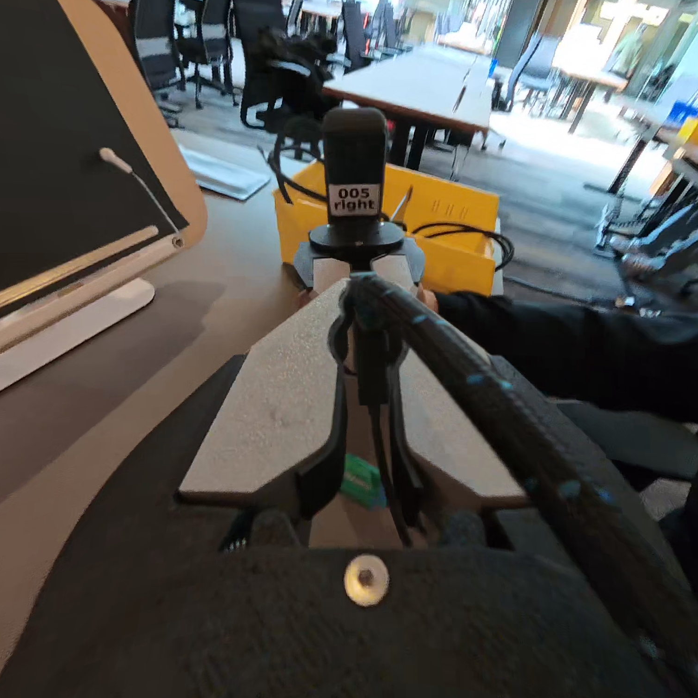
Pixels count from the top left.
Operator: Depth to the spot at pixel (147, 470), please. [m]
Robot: 0.072 metres
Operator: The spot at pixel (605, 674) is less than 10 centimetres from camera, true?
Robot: yes
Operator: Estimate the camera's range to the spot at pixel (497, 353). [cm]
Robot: 39.6 centimetres
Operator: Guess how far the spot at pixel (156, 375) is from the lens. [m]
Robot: 0.369 metres
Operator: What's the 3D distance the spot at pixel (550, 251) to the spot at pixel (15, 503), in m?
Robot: 2.726 metres
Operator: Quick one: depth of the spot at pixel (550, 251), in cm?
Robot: 236.7 centimetres
